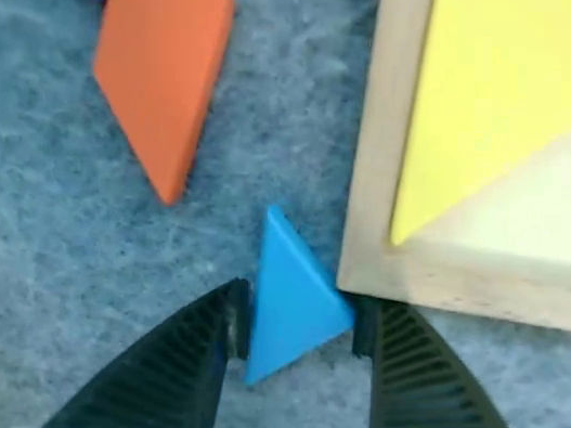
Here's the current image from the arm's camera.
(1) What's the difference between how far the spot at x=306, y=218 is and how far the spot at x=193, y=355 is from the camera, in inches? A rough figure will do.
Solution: 1 inch
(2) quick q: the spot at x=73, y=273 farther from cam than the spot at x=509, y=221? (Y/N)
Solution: Y
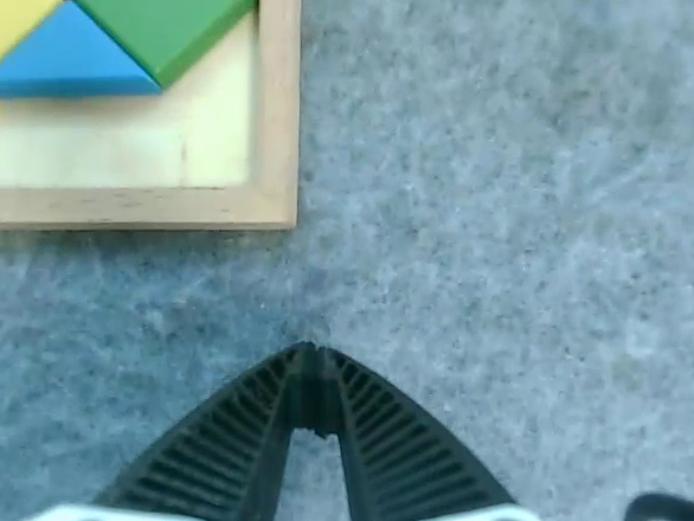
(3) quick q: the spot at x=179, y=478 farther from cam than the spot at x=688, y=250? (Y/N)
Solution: N
